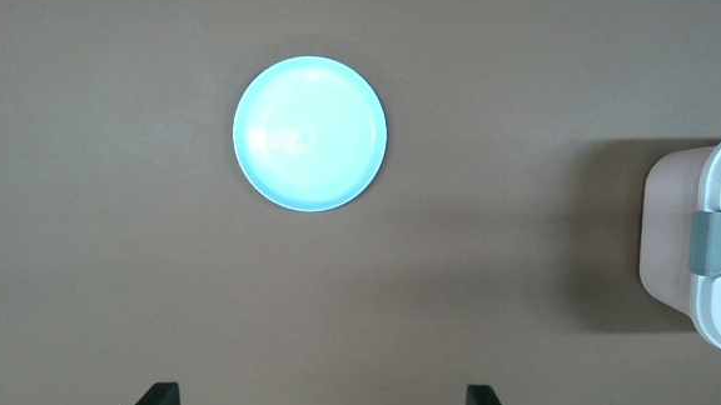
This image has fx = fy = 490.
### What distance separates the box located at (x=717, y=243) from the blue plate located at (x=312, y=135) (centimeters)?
44.8

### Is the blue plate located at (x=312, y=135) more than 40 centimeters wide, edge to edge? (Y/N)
N

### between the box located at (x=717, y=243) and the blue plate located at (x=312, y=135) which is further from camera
blue plate

